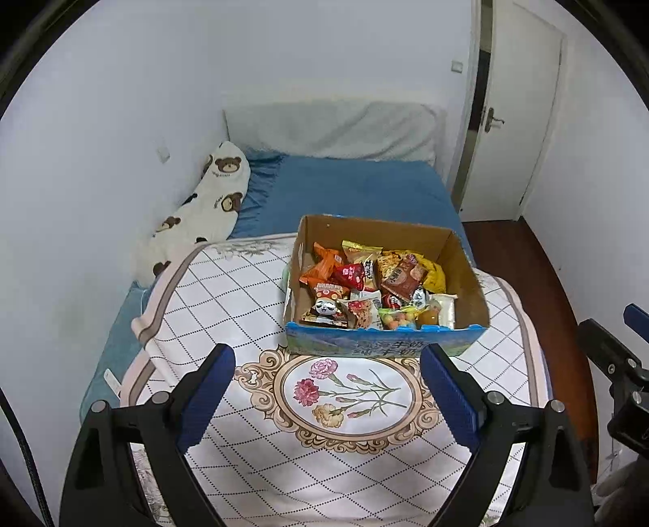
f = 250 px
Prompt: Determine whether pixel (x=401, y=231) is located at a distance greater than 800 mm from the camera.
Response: no

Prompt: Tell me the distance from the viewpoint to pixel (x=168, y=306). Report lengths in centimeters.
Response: 39.3 cm or so.

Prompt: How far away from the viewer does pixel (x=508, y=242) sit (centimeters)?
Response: It's 159.4 cm away.

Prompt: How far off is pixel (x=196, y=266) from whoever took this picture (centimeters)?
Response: 46.1 cm, roughly.

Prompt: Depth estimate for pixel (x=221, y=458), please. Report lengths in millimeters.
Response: I'd estimate 264 mm.

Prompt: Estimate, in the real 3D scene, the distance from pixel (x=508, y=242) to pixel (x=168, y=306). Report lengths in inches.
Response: roughly 83.1 in

